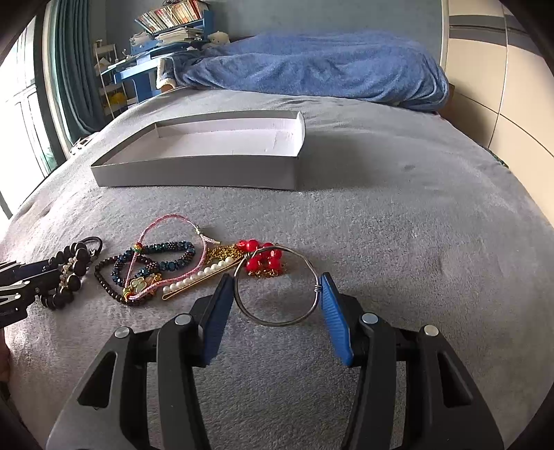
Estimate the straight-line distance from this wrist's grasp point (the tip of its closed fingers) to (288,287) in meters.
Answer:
0.01

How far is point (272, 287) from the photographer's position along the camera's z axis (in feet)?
0.44

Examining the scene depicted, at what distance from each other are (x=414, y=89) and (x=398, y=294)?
0.87 m

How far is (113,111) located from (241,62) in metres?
1.64

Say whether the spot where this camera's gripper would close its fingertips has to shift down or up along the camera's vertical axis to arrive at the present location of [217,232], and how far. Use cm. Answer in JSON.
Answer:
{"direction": "up", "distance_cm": 3.2}

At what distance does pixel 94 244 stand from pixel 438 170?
473mm

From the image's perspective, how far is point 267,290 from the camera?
0.13m

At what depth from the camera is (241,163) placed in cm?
19.3

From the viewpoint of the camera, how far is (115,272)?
0.442ft

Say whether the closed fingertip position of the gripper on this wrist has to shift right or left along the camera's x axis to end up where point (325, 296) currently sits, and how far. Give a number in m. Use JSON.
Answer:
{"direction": "right", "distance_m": 0.025}

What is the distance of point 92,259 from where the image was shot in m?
0.15

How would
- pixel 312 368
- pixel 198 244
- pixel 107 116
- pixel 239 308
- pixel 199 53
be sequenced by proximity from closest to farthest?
1. pixel 312 368
2. pixel 239 308
3. pixel 198 244
4. pixel 199 53
5. pixel 107 116

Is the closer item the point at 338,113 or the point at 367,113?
the point at 338,113

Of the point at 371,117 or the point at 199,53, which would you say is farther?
the point at 199,53

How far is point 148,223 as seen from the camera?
0.18 meters

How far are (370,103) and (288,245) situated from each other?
0.76 meters

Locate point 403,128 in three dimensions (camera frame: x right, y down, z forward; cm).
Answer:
(32.2, -24.8, 42.1)

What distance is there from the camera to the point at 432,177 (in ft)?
0.80

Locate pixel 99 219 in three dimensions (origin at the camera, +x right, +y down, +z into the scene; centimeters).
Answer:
(-20.5, -0.9, 18.8)

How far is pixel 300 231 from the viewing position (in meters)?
0.17

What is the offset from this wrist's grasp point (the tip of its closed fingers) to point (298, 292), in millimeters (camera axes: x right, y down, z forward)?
(14, 5, 2)

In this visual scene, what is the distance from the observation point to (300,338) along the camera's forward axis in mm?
108

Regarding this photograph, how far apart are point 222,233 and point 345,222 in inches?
4.08

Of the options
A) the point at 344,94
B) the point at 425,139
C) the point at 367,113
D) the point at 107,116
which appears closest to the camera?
the point at 425,139

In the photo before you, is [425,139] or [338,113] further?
[338,113]

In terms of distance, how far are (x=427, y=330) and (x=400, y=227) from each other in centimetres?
13.1

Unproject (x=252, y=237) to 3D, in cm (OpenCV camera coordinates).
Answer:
(-1.7, 0.8, 16.7)
